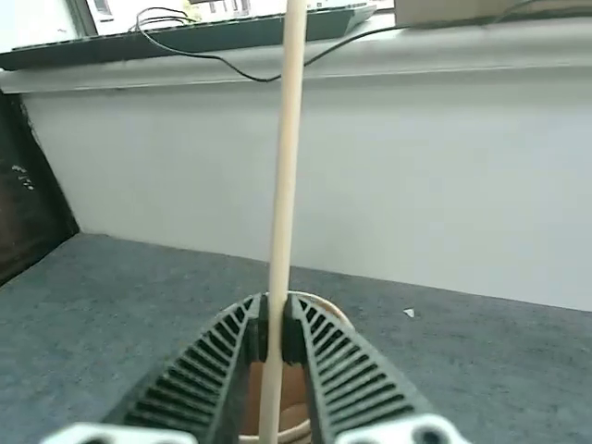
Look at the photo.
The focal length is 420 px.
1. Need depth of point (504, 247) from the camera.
Its depth is about 413 millimetres.
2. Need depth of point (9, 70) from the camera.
Its depth is about 524 millimetres.
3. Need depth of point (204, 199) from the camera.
Its depth is about 545 millimetres.
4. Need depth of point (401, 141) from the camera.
Its depth is about 397 millimetres.
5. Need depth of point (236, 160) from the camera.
Its depth is about 491 millimetres.
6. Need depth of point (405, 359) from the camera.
Its depth is about 394 millimetres.
